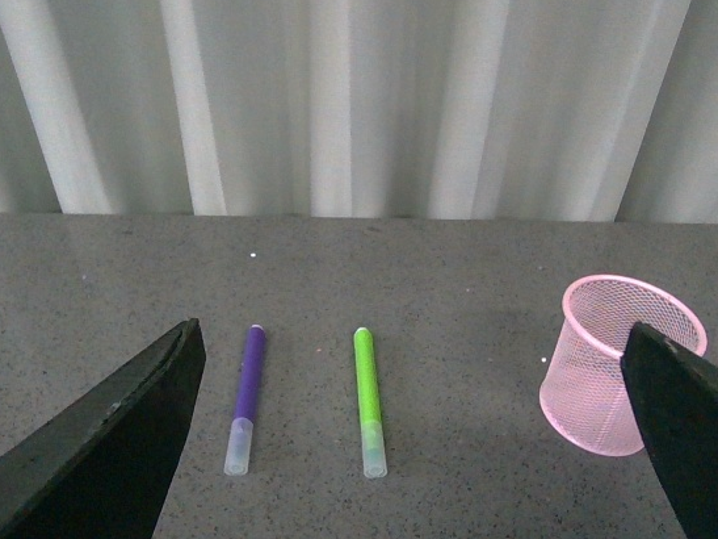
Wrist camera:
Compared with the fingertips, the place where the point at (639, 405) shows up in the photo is lower.
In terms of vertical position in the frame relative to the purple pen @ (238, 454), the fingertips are further up.
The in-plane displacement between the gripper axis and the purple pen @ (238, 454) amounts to 93 millimetres left and 237 millimetres down.
